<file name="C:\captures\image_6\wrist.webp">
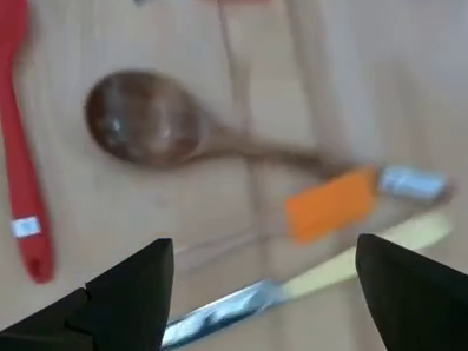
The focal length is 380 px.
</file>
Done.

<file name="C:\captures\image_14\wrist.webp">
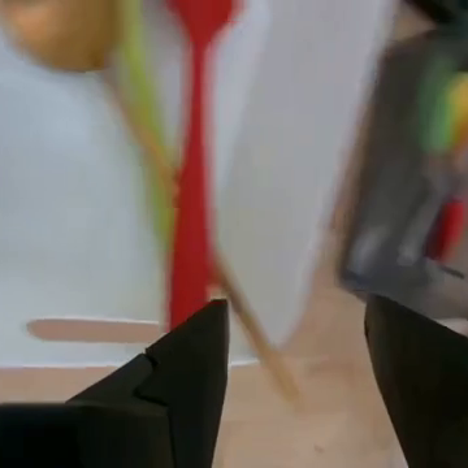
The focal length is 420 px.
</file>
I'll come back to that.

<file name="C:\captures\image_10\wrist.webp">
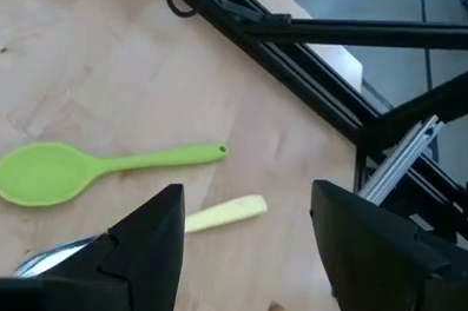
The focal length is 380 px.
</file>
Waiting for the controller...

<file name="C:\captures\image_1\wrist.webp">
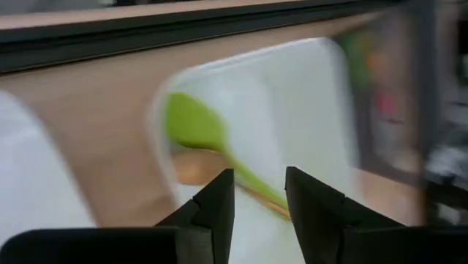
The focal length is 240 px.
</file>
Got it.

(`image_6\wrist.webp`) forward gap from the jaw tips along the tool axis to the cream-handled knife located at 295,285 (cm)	9.4
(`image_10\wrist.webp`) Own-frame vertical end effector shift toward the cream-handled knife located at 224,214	down
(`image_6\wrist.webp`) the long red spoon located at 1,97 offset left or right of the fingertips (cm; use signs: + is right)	-14.5
